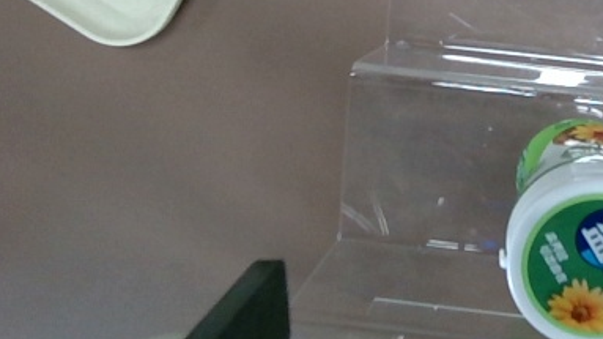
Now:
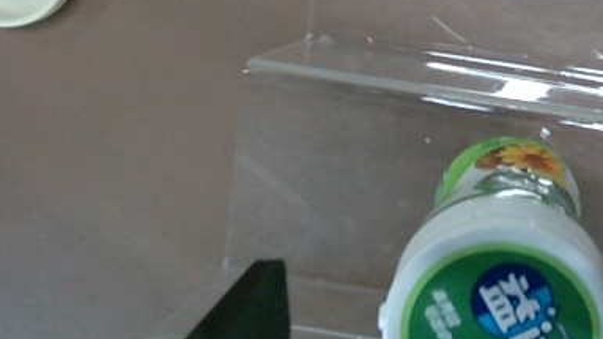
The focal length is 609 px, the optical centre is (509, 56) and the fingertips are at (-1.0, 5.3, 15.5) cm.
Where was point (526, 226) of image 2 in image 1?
out of view
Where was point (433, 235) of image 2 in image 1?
[537, 194]
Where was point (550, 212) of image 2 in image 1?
out of view
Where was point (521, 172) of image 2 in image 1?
[594, 145]
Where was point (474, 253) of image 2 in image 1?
[575, 203]
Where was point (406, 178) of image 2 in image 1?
[490, 157]
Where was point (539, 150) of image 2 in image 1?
out of view
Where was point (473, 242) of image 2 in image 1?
[571, 196]
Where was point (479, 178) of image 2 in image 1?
[561, 151]
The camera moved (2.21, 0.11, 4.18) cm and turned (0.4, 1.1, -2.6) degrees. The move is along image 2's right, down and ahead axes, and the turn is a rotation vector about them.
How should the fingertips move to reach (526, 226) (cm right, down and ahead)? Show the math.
Match in image 1: out of view, so can't triangulate
Estimated depth ~ 13.7 cm
Right of the camera = (x - centre x) * depth / focal length = (526 - 509) * 13.7 / 609 = 0.4 cm
Down from the camera = (y - centre y) * depth / focal length = (226 - 56) * 13.7 / 609 = 3.8 cm
From the fingertips = (right, down, depth) - fingertips = (0.4, 3.8, 13.7) - (-1.0, 5.3, 15.5) = (1.4, -1.5, -1.8) cm
Between the fingers? maybe
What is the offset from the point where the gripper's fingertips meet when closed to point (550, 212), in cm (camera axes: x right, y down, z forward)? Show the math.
Match in image 1: out of view, so can't triangulate
Estimated depth ~ 14.8 cm
Right of the camera = (x - centre x) * depth / focal length = (550 - 509) * 14.8 / 609 = 1.0 cm
Down from the camera = (y - centre y) * depth / focal length = (212 - 56) * 14.8 / 609 = 3.8 cm
From the fingertips = (right, down, depth) - fingertips = (1.0, 3.8, 14.8) - (-1.0, 5.3, 15.5) = (2.0, -1.5, -0.7) cm
Between the fingers? maybe
